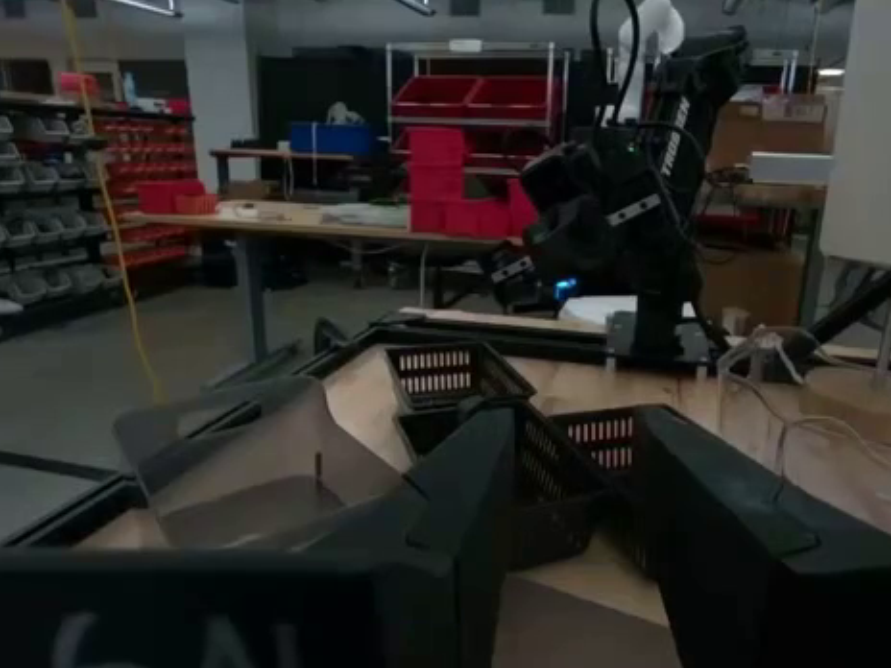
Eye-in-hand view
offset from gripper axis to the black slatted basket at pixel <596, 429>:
right 44 mm, then down 189 mm
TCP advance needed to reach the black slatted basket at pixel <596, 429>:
344 mm
